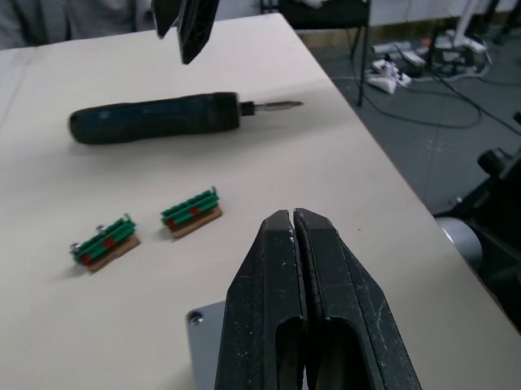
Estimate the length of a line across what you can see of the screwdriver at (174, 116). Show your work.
Real size ≈ 24.8 cm
Edge pixels: (69, 128), (302, 103)
Size in the image = √((302 - 69)² + (128 - 103)²) = 234 px
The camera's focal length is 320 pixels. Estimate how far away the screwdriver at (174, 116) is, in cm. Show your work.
Depth = focal length · real size / size in the image = 320 · 24.8 / 234 = 33.9 cm
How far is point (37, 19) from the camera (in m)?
0.77
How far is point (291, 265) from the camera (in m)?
0.07
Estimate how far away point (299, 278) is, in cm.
6.6
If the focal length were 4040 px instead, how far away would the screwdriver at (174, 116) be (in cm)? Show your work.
Depth = focal length · real size / size in the image = 4040 · 24.8 / 234 = 428.2 cm
